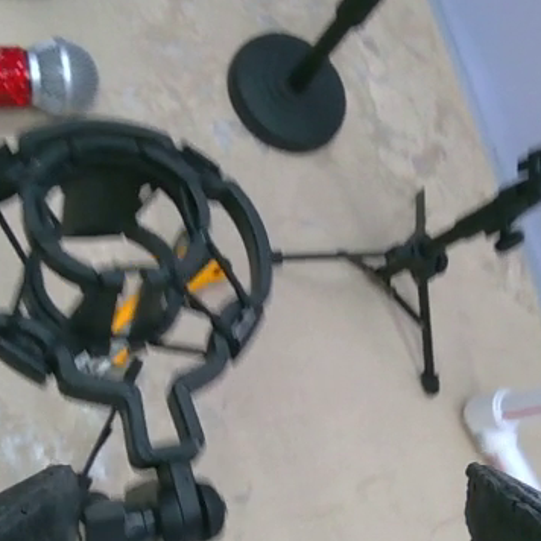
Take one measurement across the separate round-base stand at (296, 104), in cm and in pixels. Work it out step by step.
Actual span: about 10.6 cm
Opposite edges: (241, 49), (331, 139)
Span in the image = sqrt((331 - 241)^2 + (139 - 49)^2) = 127 px
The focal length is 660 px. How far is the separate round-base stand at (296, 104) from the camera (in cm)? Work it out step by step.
Distance = focal length * actual span / span in the image = 660 * 10.6 / 127 = 55.1 cm
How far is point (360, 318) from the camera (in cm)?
56.7
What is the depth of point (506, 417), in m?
0.545
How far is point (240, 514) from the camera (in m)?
0.487
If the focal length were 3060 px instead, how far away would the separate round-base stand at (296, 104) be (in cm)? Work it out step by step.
Distance = focal length * actual span / span in the image = 3060 * 10.6 / 127 = 255.4 cm
